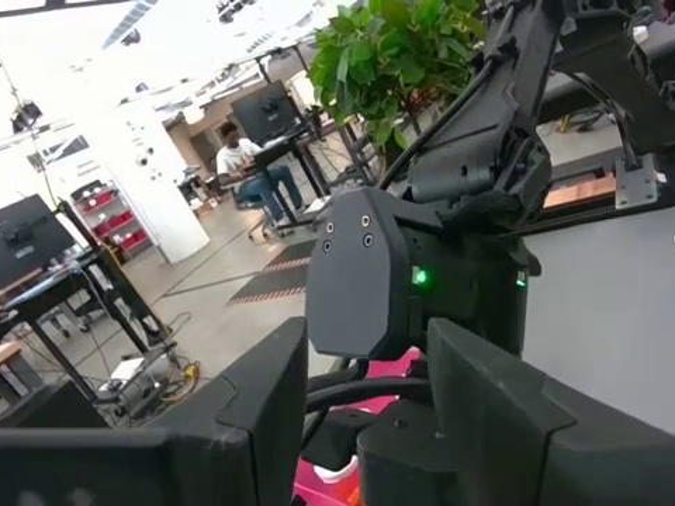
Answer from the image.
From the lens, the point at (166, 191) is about 5.12 m away.
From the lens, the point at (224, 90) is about 5.35 m away.
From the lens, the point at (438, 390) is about 0.10 m away.
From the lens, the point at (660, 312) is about 0.46 m away.
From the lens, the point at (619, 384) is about 0.41 m away.
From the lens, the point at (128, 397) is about 2.86 m away.
